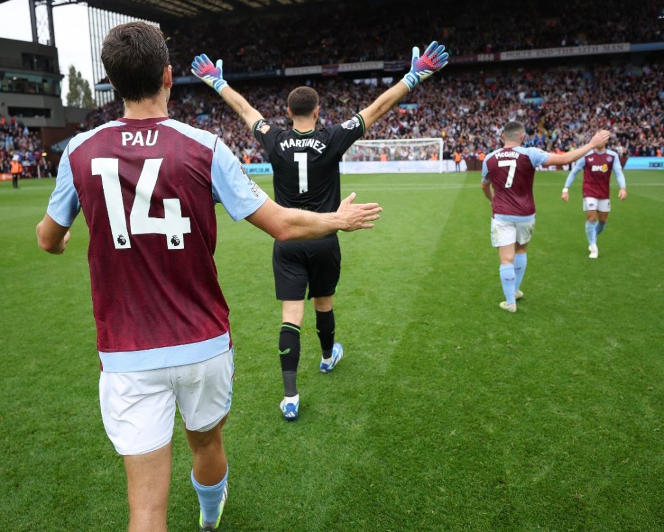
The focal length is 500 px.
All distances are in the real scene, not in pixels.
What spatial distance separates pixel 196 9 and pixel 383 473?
170 feet

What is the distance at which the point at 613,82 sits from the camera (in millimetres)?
38031

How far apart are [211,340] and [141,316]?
0.29 m

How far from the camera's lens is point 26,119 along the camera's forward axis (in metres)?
49.4

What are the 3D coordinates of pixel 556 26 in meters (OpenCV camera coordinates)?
(18.32, -19.53, 40.81)

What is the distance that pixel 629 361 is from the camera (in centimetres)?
487

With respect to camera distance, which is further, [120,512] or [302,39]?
[302,39]

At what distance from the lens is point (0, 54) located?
4844 cm

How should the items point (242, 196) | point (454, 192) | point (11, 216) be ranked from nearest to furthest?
point (242, 196) → point (11, 216) → point (454, 192)

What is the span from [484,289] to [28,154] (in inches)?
1632

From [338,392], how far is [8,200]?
21.5m

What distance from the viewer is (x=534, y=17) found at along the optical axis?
4200 centimetres

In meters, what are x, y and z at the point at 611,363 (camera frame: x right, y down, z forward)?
(2.70, 0.94, 4.84)

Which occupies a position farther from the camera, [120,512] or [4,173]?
[4,173]

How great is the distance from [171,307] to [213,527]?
5.09ft

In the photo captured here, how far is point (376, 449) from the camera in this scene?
3.55 meters

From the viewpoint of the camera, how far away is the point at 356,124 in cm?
381

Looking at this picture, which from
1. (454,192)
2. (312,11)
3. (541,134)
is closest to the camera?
(454,192)

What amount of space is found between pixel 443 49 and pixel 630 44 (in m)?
41.4

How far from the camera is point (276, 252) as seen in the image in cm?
406

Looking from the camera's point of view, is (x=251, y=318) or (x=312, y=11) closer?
(x=251, y=318)

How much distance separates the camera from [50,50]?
170 ft

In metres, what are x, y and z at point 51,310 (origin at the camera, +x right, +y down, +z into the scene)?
(-3.83, 0.61, 6.84)
